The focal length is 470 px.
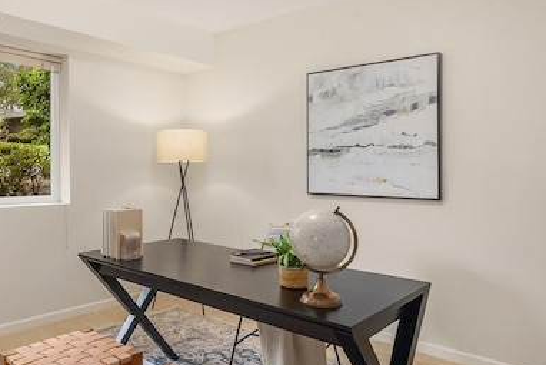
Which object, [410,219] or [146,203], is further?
[146,203]

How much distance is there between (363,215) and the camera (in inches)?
131

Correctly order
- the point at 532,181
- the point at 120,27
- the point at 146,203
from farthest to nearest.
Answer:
1. the point at 146,203
2. the point at 120,27
3. the point at 532,181

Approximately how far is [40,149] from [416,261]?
2849mm

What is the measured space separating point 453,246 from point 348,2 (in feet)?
5.77

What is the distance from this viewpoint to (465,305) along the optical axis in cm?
294

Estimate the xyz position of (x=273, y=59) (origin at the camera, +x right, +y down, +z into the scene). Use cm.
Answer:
(-2, -94, 375)

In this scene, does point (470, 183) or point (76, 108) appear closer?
point (470, 183)

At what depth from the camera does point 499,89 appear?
2859mm

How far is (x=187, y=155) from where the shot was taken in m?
3.66

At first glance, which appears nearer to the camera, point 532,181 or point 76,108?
point 532,181

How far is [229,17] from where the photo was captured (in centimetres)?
369

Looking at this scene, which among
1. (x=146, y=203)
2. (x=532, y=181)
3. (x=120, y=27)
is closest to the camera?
(x=532, y=181)

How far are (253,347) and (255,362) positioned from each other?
245 millimetres

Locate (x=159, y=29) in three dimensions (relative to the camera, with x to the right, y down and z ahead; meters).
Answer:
(-0.88, -1.16, 3.61)

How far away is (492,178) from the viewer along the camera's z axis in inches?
113

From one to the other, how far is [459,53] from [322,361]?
1949 millimetres

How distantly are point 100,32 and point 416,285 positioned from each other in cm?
259

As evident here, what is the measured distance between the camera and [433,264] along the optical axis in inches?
120

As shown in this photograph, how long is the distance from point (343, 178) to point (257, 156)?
796 mm

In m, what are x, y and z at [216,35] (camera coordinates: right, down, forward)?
(-0.50, -1.25, 4.10)

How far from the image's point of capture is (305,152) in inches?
140

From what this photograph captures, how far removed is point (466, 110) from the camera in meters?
2.95
